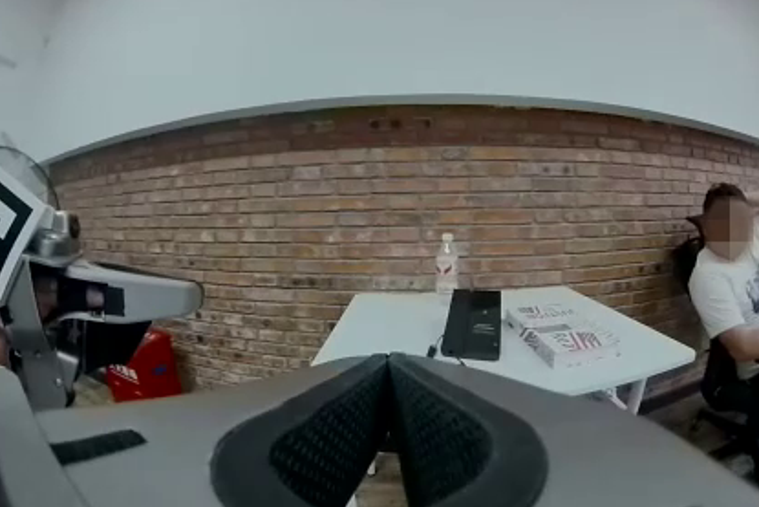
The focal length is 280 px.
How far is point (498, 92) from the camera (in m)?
0.837
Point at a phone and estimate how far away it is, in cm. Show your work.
Location: (472, 323)
Edge pixels: (445, 325), (500, 325)
Span in pixels = 500 - 445 = 55 px
Actual span ≈ 11.9 cm
Distance from the camera = focal length * actual span / span in pixels = 280 * 11.9 / 55 = 60.6 cm
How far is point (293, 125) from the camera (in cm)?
103.2
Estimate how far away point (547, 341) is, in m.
0.492
